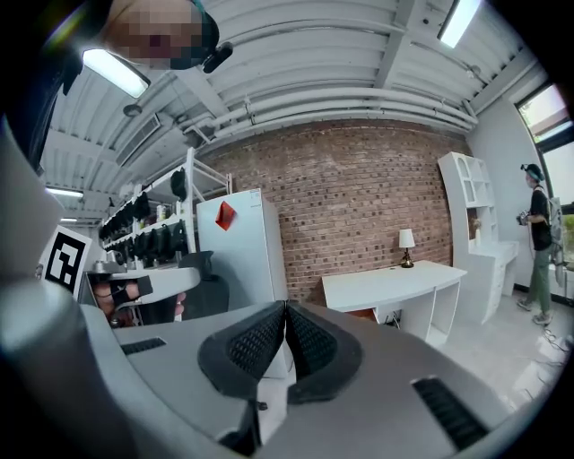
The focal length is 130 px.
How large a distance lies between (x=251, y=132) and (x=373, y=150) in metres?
1.452

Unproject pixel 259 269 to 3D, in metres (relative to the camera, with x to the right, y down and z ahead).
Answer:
(-0.178, 0.231, 0.786)

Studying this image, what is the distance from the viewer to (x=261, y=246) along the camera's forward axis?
0.786 meters

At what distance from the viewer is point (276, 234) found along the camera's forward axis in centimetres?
115.8

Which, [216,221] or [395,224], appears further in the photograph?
[395,224]

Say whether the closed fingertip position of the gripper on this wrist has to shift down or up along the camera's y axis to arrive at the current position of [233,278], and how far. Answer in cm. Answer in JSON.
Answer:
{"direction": "down", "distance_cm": 25.1}

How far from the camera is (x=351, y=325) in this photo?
66mm

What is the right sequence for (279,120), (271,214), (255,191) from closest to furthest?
(255,191) < (271,214) < (279,120)

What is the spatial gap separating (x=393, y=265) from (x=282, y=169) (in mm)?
1574

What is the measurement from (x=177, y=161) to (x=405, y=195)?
2.952m

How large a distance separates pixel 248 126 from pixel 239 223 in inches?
46.75

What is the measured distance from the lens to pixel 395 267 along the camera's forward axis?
115.5cm

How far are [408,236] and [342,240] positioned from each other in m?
0.665

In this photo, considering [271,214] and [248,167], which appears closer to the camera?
[271,214]

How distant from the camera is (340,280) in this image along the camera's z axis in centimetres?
115.5

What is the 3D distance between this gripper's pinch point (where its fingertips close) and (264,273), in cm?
72.0

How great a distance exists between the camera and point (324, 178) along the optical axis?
1318 mm

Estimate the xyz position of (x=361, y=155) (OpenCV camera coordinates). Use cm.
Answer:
(79.3, -82.7, 125.6)

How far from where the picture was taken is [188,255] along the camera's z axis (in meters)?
0.729

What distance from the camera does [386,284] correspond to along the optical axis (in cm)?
87.0

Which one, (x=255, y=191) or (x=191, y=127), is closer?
(x=255, y=191)

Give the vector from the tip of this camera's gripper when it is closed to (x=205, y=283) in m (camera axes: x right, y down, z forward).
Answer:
(-0.454, 0.238, 0.544)

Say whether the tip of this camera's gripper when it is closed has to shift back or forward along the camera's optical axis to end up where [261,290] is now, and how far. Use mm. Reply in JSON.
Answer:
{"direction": "forward", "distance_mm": 676}

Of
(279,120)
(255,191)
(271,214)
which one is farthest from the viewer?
(279,120)

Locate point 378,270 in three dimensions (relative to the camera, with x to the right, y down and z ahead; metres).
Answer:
(0.907, 0.400, 1.207)

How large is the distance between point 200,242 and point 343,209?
1281 mm

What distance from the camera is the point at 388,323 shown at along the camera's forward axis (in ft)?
3.510
